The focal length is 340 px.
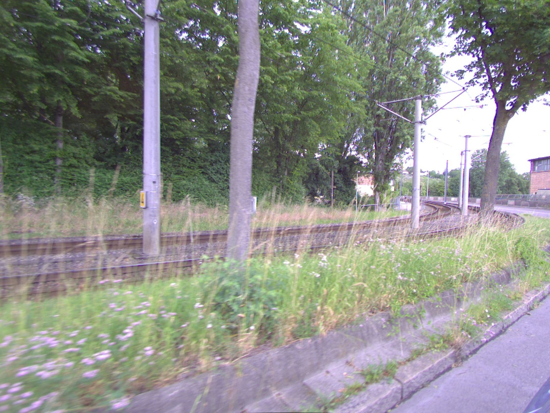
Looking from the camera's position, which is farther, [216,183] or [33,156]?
[216,183]

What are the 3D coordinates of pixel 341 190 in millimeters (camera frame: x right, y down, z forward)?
(7102, -1620, 36077)

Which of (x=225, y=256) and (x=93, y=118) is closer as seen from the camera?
(x=225, y=256)

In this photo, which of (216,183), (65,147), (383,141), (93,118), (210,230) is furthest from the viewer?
(383,141)

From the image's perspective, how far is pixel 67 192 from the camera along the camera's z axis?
14876 mm

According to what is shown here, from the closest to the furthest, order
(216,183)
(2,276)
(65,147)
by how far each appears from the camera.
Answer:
(2,276) → (65,147) → (216,183)

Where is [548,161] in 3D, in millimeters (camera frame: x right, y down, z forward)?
(50241, -7936, 60133)

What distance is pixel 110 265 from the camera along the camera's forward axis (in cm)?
696

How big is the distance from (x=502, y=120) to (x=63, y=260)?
35.5 ft

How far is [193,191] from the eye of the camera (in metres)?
18.7

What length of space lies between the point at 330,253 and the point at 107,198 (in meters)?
11.6

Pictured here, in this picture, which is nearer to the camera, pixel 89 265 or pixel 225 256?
pixel 89 265

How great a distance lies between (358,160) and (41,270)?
107 feet

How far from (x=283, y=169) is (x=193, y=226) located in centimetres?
1057

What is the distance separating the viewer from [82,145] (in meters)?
15.3

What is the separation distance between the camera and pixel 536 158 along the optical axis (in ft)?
209

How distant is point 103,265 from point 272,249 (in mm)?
3938

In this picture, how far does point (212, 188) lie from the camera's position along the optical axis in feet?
63.6

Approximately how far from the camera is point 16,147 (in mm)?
13908

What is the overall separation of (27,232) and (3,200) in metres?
2.99

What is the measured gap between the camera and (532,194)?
52.3 metres

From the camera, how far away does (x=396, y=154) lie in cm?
3282

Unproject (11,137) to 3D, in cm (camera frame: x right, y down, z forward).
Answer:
(-1047, -264, 1412)
